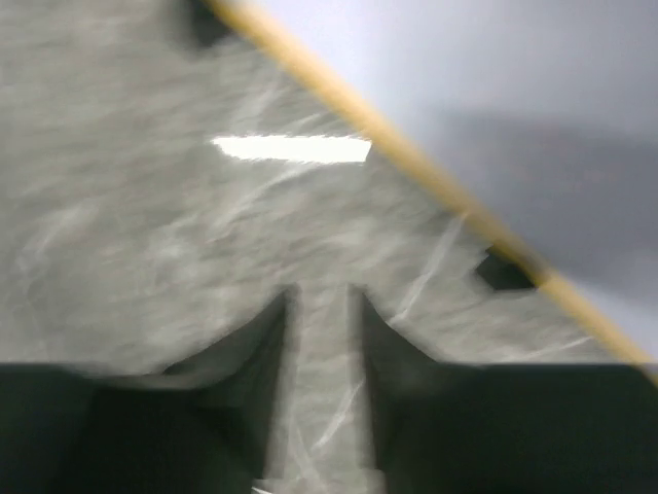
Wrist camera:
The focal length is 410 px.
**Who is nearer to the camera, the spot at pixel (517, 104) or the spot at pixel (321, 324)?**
The spot at pixel (517, 104)

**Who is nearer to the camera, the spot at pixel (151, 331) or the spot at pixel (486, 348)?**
The spot at pixel (486, 348)

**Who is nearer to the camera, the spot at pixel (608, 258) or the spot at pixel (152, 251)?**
The spot at pixel (608, 258)

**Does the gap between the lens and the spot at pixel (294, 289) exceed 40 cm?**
No

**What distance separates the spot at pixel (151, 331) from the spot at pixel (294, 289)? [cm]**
About 14.4 cm

